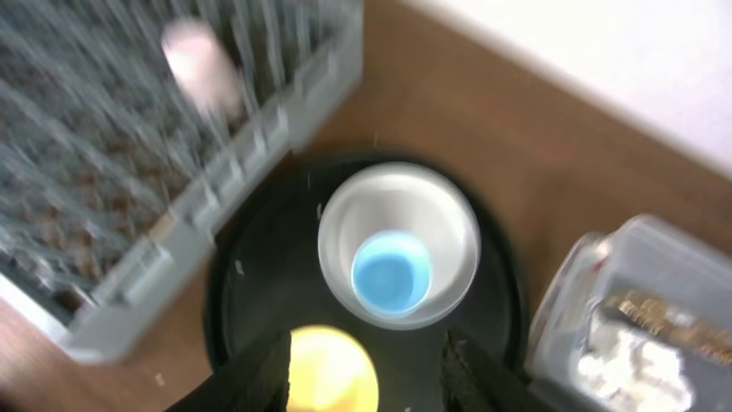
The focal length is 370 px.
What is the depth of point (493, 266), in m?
0.45
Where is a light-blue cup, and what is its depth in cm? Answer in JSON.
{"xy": [392, 264], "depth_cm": 44.3}
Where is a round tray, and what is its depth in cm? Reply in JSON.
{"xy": [270, 295], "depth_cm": 42.6}
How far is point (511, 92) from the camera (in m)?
0.55
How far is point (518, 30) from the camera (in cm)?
53.5
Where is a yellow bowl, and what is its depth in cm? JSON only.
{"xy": [334, 385], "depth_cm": 39.4}
